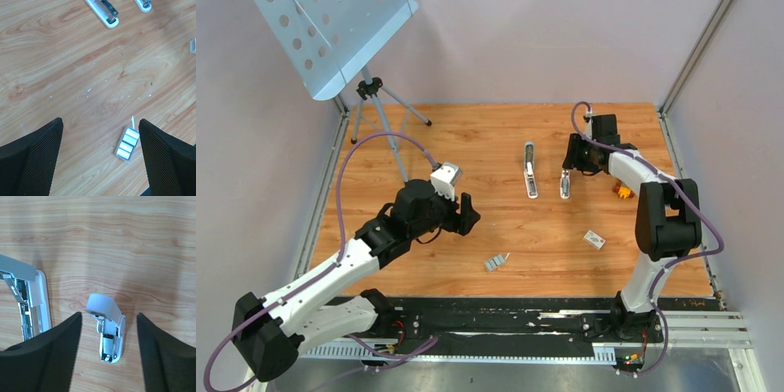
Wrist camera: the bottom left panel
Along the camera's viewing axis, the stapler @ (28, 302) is 22cm out.
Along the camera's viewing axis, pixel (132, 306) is 20cm out.
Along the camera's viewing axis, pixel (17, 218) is 24cm out.
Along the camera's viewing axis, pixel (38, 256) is 24cm out.
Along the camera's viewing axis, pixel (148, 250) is 18cm out.
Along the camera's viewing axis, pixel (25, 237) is 24cm out.
